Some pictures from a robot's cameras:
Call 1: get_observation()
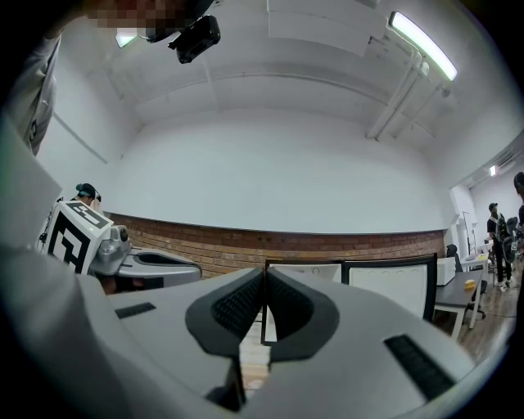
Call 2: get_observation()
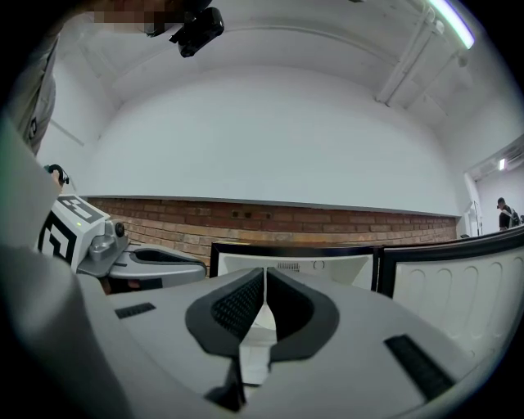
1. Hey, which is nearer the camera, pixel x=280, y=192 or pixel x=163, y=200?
Pixel x=280, y=192
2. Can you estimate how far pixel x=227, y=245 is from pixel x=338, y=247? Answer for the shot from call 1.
~95.8 cm
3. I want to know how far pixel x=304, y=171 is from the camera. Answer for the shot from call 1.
~107.6 cm
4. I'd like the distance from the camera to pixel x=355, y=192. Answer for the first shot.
~100.9 cm
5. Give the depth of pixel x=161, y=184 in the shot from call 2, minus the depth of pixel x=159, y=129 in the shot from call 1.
-80.3 cm
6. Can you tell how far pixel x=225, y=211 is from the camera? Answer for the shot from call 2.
~70.2 cm
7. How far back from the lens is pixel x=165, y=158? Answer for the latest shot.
~65.2 cm
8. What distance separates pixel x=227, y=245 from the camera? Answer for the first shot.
~100.2 cm
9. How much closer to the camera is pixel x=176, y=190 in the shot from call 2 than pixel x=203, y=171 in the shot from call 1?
49.5 cm
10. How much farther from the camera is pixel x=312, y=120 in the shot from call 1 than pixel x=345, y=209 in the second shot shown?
73.5 cm
